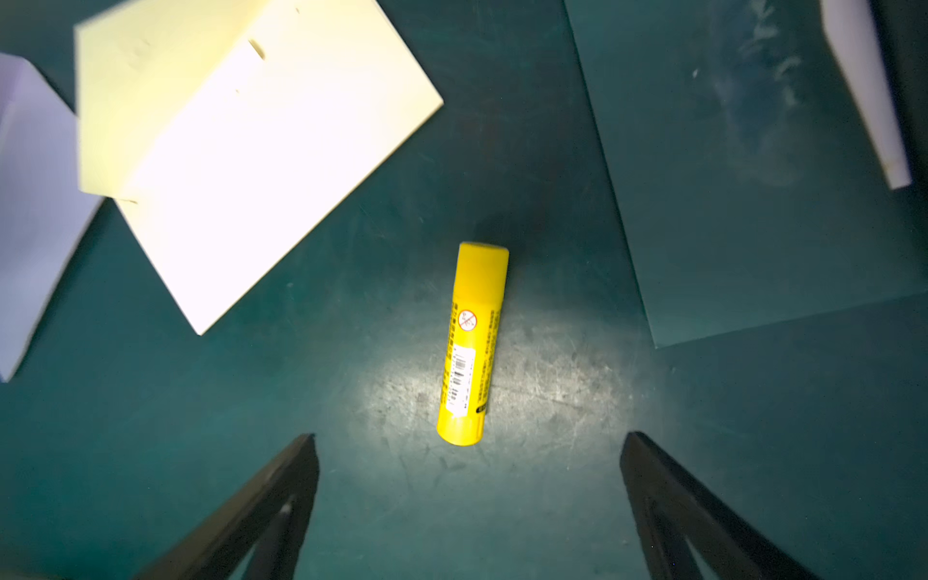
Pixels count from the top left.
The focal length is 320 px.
Operator: Do I correct left or right to get aligned with the dark green paper envelope seen at x=771, y=230?
Robot: Right
Operator: Do you know how far the fingertips are from the glue stick seen at x=481, y=260 (m)?
Robot: 0.086 m
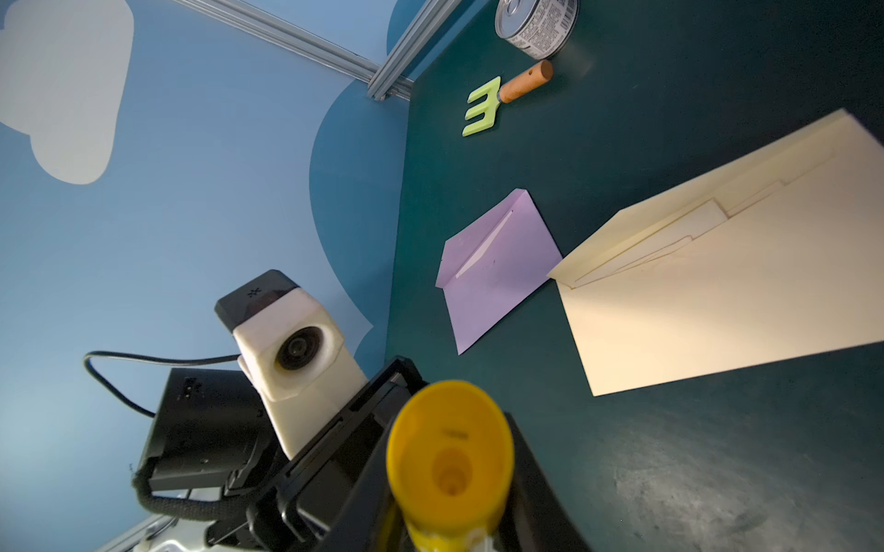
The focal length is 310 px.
Operator: Do I correct left or right to get aligned with the lilac envelope seen at x=502, y=255?
Robot: Right
Operator: Do you know how far the fingertips are from the can seen at x=535, y=24 (m)?
Robot: 0.399 m
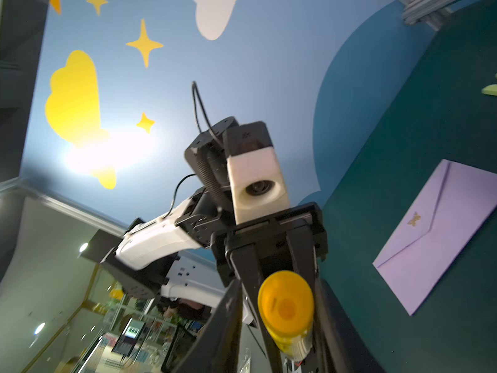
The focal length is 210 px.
Operator: Do I correct left or right to get aligned with the lilac envelope seen at x=463, y=192?
Robot: Right
Operator: Do you know how far the fingertips are from the glue stick seen at x=285, y=298 (m)?
Robot: 0.004 m
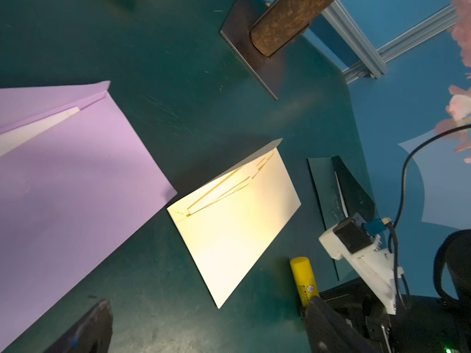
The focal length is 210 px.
Operator: Do I correct left or right to get aligned with the yellow glue stick seen at x=300, y=263?
Robot: Right
